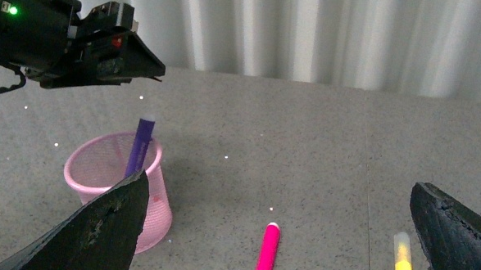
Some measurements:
How far forward is the purple pen at pixel (x=143, y=135), measured from the fingertips along where the gripper points?
A. 14.7 in
B. 62.7 in
C. 7.1 in
D. 30.4 in
Answer: C
How far forward is the pink cup at pixel (x=96, y=166), measured from the fingertips along where the gripper points?
A. 14.7 in
B. 3.8 in
C. 2.0 in
D. 7.5 in
Answer: D
How far forward is the yellow marker at pixel (x=402, y=242), measured from the fingertips along where the gripper points?
A. 5.8 in
B. 11.2 in
Answer: A
